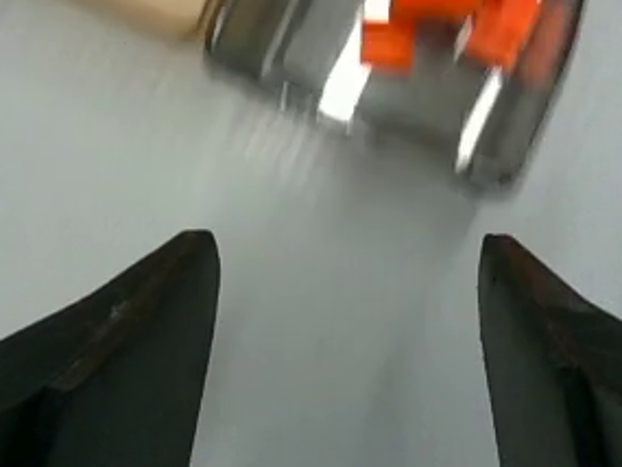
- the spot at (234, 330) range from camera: 26.5 cm.
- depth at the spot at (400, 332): 26.2 cm.
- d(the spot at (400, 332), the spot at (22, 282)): 11.5 cm.
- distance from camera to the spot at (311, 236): 26.1 cm.
